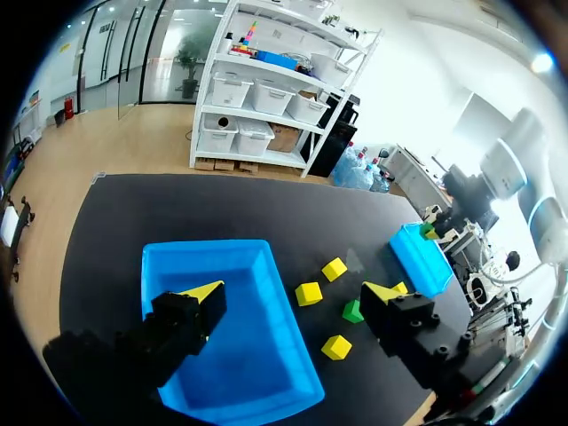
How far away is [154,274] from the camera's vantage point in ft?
0.650

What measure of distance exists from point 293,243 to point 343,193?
29.0 centimetres

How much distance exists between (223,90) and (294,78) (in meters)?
0.780

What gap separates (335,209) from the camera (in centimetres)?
50.0

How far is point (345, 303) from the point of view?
314 mm

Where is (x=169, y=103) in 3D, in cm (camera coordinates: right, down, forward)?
(-191.4, -177.3, 204.6)

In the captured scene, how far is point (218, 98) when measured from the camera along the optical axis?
1.057 m

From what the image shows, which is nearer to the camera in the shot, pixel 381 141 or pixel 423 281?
pixel 423 281

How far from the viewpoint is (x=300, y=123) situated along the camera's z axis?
142.2 cm

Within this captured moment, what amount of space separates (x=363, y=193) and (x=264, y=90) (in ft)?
3.508

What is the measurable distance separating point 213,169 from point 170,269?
1453 millimetres

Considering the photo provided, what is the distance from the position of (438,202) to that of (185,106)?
13.971 ft

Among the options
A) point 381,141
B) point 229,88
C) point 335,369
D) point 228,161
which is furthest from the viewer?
point 381,141

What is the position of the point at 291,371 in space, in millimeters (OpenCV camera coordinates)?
(-1, 210, 190)

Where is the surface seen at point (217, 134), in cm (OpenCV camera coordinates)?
(-58.0, -64.1, 127.1)

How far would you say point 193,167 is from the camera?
4.601 feet

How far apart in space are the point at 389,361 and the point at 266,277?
30.4 cm

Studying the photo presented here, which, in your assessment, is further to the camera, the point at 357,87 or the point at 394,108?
the point at 394,108

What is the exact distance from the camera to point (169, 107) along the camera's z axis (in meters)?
1.973

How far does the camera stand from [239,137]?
4.605ft

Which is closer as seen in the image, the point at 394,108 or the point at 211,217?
the point at 211,217

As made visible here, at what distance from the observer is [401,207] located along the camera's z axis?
2.378ft

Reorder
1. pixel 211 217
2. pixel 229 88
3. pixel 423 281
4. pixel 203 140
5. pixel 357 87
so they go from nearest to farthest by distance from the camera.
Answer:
pixel 211 217, pixel 423 281, pixel 229 88, pixel 203 140, pixel 357 87
